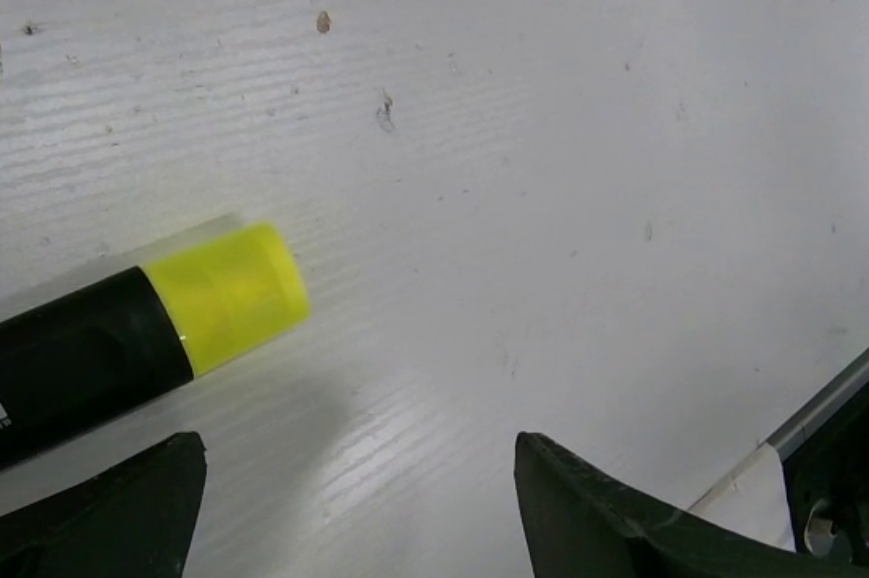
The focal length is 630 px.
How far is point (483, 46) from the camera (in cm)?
19.1
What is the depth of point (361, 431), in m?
0.175
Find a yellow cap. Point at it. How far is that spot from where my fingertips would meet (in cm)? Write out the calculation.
Where the fingertips would meet: pixel (352, 446), depth ≈ 14.9 cm
Yellow cap: pixel (231, 294), depth ≈ 13.9 cm
Forward = object depth - fingertip depth = 13.9 - 14.9 = -1.0 cm
Right of the fingertips ≈ -2.6 cm
Down from the fingertips ≈ -3.4 cm
Straight-line distance = √(forward² + right² + down²) = √((-1.0)² + (-2.6)² + (-3.4)²) = 4.4 cm
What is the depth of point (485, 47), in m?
0.192
